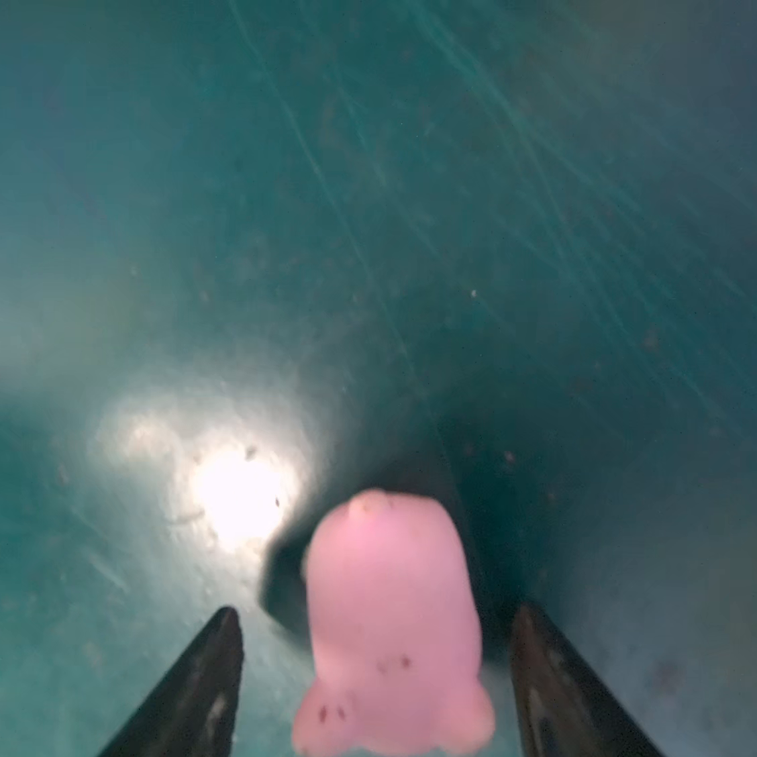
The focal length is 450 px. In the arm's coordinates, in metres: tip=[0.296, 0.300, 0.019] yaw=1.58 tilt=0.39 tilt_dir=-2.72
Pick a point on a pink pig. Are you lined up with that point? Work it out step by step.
Pink pig: at (398, 700)
Spot straight below the gripper: (363, 630)
Gap right in the image ≈ 0.009 m
Gap up in the image ≈ -0.001 m
Image right, in the arm's axes = (cos(yaw), sin(yaw)) = (cos(1.58), sin(1.58)) = (-0.009, 1.000)
Image up, in the arm's axes = (-sin(yaw), cos(yaw)) = (-1.000, -0.009)
Move = gap right · image right + gap up · image up = 0.009 · (-0.009, 1.000) + (-0.001) · (-1.000, -0.009) = (0.001, 0.009) m
Target = tip + move = (0.296, 0.300) + (0.001, 0.009) = (0.297, 0.309) m
Distance to move = √(0.001² + 0.009²) = 0.009 m
Lined up (within 0.02 m)? 0.009 < 0.02, so yes
